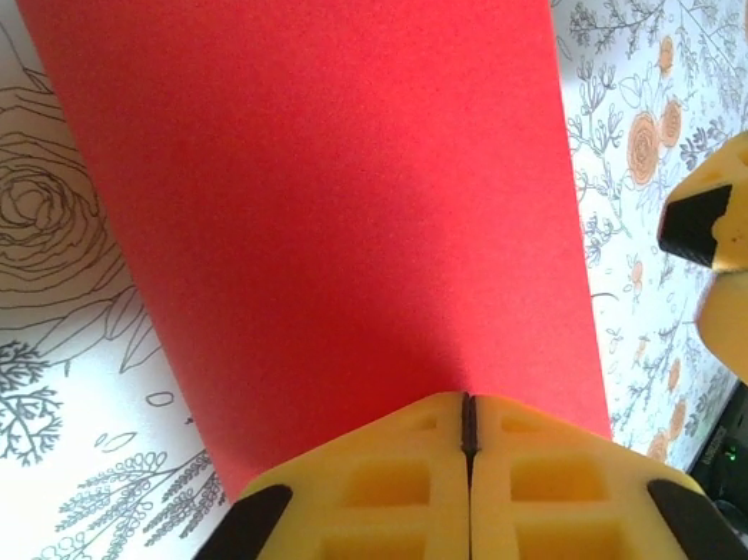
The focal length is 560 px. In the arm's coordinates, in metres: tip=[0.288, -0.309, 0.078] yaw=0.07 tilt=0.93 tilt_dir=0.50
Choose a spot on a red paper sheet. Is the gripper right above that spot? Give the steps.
Red paper sheet: pixel (302, 70)
Where the gripper would land: (267, 346)
Error right in the picture ~ -0.023 m (as if seen from straight overhead; perspective puts the point's pixel right of the landing spot)
Error up in the picture ~ 0.057 m
Picture right, in the arm's axes = (cos(yaw), sin(yaw)) = (cos(0.07), sin(0.07)) = (0.998, 0.070)
Picture up, in the arm's axes = (-sin(yaw), cos(yaw)) = (-0.070, 0.998)
Move = error right * picture right + error up * picture up = -0.023 * (0.998, 0.070) + 0.057 * (-0.070, 0.998) = (-0.027, 0.055) m
Target = tip + move = (0.288, -0.309) + (-0.027, 0.055) = (0.261, -0.254) m
Distance to move = sqrt((-0.027)**2 + 0.055**2) = 0.061 m
Lined up (within 0.02 m)? 0.061 >= 0.02, so no
